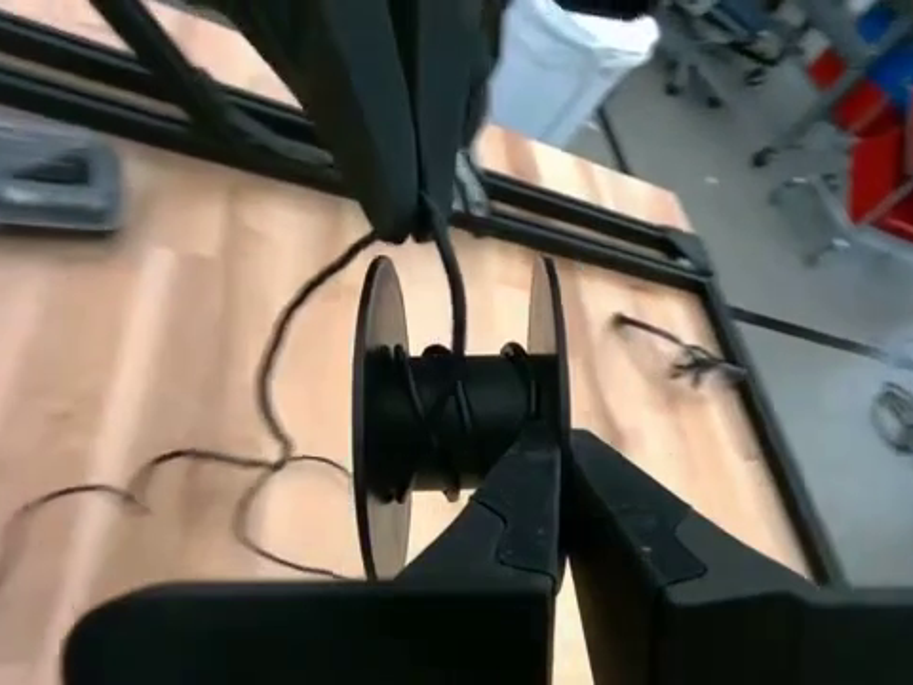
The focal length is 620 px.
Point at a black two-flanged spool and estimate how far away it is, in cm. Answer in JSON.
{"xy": [447, 408], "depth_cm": 12.1}
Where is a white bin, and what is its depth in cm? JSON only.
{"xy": [569, 54], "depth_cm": 154.0}
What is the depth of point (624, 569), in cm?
6.9
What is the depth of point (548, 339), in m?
0.12
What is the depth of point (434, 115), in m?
0.10
